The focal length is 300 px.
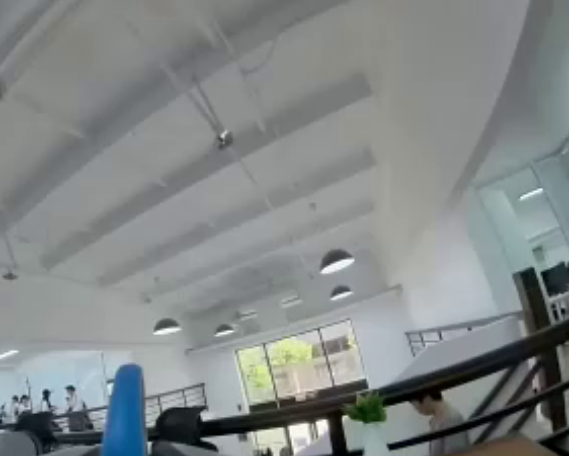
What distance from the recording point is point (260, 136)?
13.463 ft

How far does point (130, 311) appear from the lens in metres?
5.78

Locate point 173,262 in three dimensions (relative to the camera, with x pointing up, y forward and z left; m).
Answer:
(-0.624, 5.707, 2.093)

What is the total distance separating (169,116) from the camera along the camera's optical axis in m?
3.21

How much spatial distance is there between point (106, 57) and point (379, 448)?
3144 millimetres

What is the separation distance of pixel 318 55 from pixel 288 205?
2.59 metres

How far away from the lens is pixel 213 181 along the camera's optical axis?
14.674 feet

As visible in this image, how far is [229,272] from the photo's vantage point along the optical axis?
6.64 meters

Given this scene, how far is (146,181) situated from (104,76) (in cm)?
175.2

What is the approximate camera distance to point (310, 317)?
7.08 metres

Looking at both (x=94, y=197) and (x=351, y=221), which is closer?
(x=94, y=197)

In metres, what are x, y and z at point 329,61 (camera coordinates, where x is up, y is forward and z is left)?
(1.803, 3.564, -0.582)

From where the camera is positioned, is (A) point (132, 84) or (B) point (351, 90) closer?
(A) point (132, 84)

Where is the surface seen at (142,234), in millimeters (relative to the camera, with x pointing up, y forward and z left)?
(-33, 4812, 2300)

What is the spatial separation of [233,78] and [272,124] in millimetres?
999

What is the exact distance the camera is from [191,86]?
2.79 meters

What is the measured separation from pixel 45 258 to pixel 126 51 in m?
3.79

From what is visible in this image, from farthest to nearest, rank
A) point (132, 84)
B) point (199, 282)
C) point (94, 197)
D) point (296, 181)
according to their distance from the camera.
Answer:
1. point (199, 282)
2. point (296, 181)
3. point (94, 197)
4. point (132, 84)

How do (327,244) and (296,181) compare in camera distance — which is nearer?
(296,181)

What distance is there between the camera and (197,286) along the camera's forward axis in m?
6.62

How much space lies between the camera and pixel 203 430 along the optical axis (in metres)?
1.28

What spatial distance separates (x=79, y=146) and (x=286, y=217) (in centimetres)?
380.7

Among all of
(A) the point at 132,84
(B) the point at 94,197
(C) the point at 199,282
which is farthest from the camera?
(C) the point at 199,282
